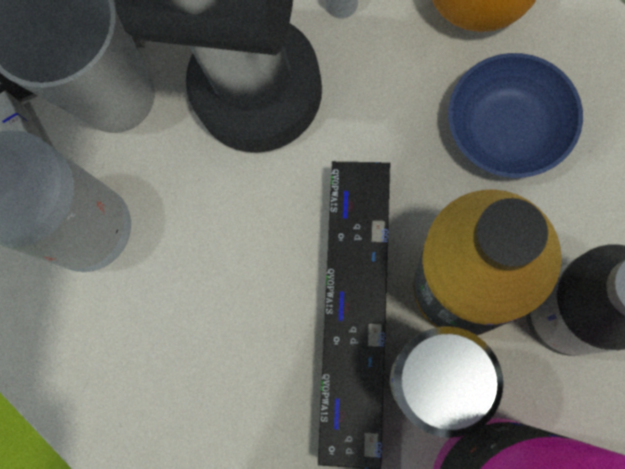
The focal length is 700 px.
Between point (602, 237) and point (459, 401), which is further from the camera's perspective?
point (602, 237)

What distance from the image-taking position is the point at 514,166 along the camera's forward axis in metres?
0.483

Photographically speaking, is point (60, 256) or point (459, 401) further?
point (60, 256)

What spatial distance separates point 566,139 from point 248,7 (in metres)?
0.247

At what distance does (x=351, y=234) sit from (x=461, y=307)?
12.5 cm

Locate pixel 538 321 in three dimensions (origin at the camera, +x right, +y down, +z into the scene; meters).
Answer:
(0.141, 0.054, 0.440)

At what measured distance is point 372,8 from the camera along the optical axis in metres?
0.528

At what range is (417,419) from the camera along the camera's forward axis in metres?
0.338

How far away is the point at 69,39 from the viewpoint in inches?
19.46

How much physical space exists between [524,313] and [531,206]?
0.222 feet

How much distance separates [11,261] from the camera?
0.514 m

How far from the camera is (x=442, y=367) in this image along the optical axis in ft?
1.116

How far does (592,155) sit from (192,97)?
0.281 m

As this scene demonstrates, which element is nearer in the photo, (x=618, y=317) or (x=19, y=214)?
(x=618, y=317)

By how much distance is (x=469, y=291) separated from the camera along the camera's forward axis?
33.8 centimetres

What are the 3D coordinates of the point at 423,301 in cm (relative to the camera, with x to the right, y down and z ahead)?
(6.8, 4.1, 42.9)

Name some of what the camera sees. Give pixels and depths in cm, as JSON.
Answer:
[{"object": "bowl", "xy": [515, 114], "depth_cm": 49.6}, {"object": "can", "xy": [447, 381], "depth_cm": 33.8}, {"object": "bottle", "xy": [30, 198], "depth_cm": 38.5}, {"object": "box", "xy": [354, 316], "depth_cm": 44.7}]

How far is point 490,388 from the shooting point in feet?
1.102
